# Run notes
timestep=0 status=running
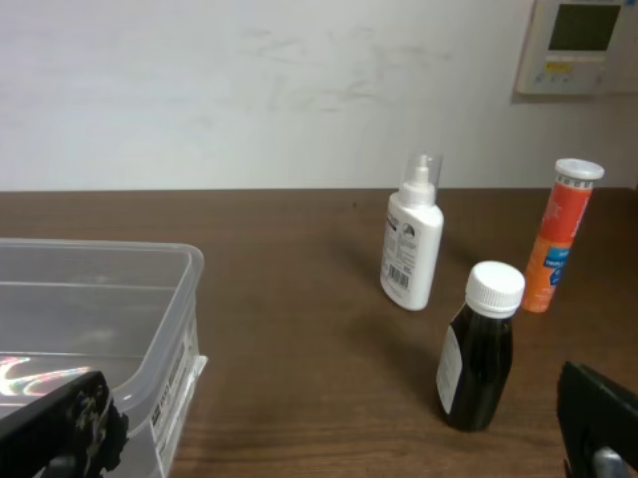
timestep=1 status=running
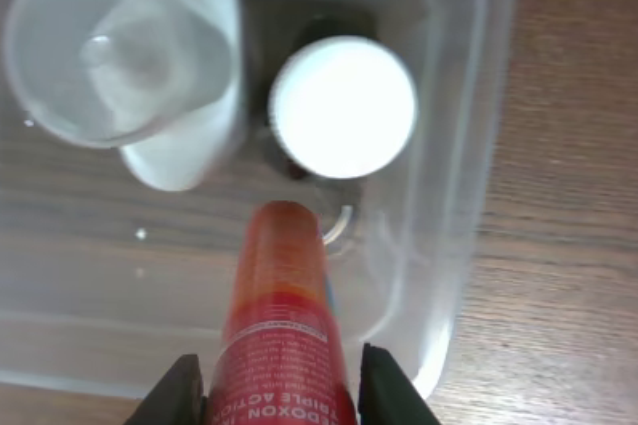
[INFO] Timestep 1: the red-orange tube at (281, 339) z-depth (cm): 9.5
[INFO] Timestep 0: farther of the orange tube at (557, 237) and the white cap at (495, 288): orange tube
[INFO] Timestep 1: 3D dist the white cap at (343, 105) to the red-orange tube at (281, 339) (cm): 4.9
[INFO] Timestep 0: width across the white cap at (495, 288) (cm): 2.9
